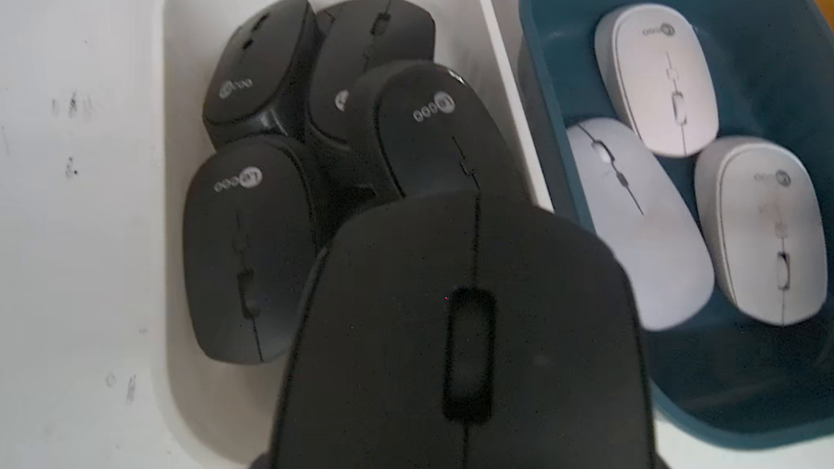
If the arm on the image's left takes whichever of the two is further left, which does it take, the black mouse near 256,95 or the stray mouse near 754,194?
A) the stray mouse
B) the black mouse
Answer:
B
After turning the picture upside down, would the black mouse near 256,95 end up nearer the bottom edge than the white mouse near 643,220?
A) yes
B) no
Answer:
A
